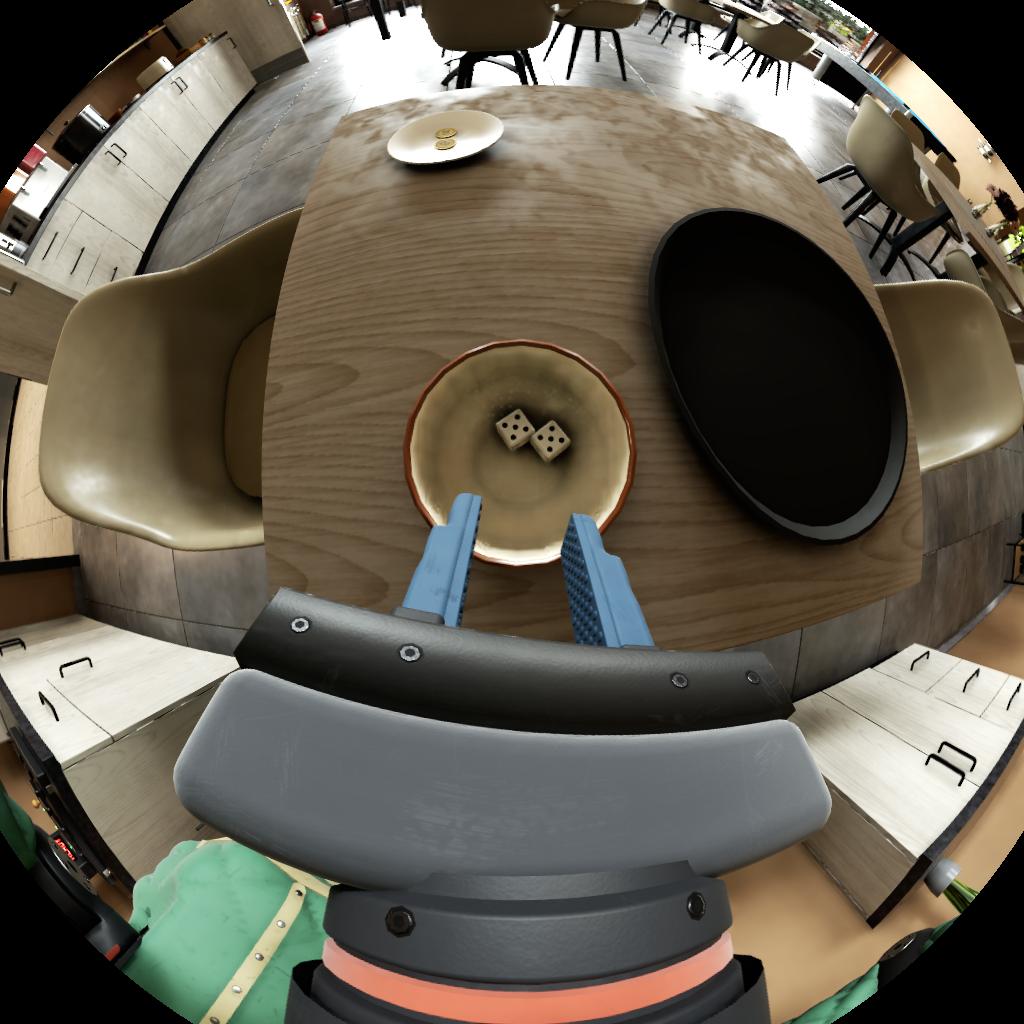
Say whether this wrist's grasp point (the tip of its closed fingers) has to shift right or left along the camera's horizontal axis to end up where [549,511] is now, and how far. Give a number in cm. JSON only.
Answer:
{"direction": "right", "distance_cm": 2.1}

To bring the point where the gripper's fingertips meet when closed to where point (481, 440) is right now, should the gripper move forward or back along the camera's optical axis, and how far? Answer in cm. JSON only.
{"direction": "forward", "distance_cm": 10.3}

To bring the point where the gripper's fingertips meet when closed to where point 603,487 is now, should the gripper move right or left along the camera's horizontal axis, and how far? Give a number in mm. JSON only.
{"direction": "right", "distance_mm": 53}

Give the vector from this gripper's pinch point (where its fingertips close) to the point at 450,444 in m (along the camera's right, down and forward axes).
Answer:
(-0.046, -0.051, 0.087)

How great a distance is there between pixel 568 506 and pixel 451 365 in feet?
0.384

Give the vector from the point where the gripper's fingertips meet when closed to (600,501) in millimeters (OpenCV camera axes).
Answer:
(50, -12, 67)

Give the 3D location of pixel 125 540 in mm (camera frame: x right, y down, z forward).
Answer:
(-1864, 137, 1033)

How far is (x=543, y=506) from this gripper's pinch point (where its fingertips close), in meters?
0.101

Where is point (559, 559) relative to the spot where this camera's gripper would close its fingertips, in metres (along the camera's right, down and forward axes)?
(0.021, 0.020, 0.041)

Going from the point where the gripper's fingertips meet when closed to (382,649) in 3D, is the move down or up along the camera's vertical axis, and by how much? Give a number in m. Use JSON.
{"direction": "down", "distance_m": 0.018}

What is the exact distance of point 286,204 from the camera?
3.327 ft

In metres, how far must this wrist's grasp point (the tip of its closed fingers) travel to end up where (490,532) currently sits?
0.084

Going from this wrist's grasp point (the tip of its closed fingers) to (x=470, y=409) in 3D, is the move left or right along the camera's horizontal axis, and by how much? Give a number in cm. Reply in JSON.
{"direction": "left", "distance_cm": 3.3}

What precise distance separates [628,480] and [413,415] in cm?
12.6

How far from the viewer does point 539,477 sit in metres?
0.255

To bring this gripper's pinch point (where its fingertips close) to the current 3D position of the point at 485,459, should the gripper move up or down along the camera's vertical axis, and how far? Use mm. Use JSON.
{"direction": "up", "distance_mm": 43}

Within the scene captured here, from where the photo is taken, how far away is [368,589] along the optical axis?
10.41 inches

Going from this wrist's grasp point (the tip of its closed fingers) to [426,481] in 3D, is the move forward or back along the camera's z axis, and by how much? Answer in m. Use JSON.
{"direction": "forward", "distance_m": 0.061}

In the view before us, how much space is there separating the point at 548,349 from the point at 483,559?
0.410 feet

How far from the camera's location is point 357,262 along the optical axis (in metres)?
0.265
